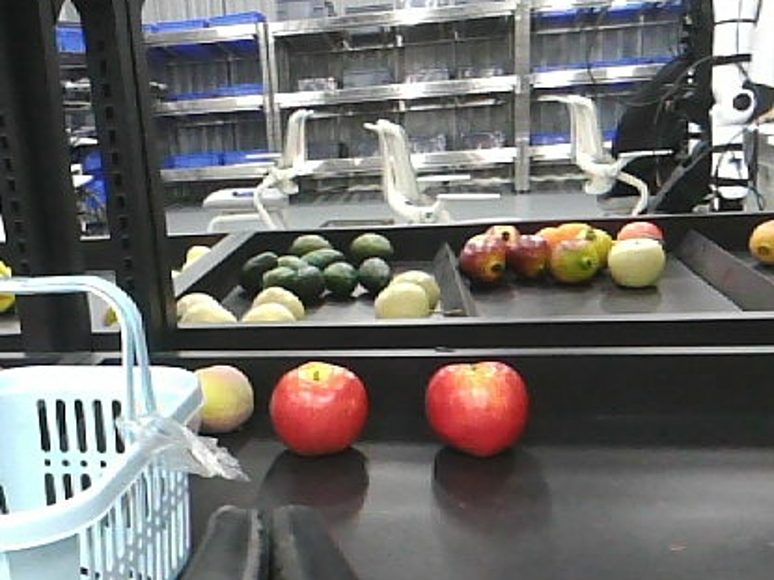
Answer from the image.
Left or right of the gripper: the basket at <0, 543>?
left
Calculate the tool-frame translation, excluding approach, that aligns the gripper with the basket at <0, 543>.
left by 13.3 centimeters and down by 19.7 centimeters
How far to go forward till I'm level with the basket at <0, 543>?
~31.4 centimeters
